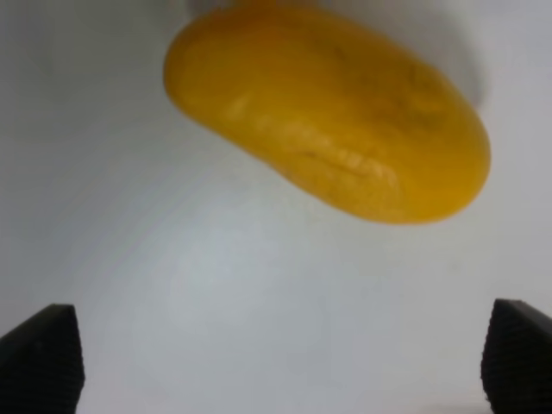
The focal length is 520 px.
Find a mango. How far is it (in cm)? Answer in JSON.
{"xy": [328, 122], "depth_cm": 16.7}
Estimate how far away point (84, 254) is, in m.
0.236
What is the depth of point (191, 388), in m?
0.268
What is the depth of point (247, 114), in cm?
16.8
